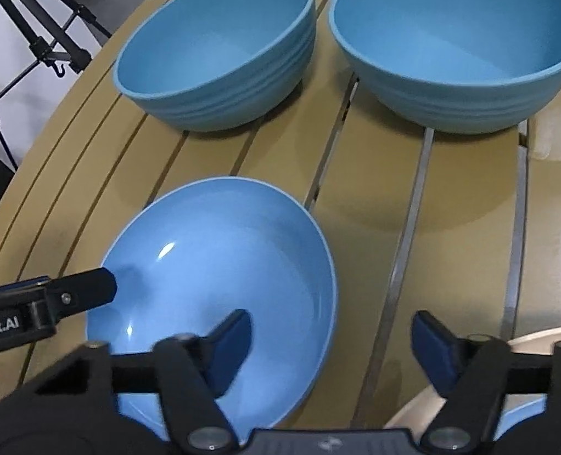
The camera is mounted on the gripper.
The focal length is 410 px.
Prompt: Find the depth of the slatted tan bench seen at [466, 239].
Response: ~7.6 inches

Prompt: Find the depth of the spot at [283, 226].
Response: ~8.3 inches

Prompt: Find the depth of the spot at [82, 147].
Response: ~13.9 inches

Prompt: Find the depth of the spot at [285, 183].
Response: ~9.8 inches

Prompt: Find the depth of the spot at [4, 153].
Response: ~32.4 inches

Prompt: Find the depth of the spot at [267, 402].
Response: ~7.2 inches

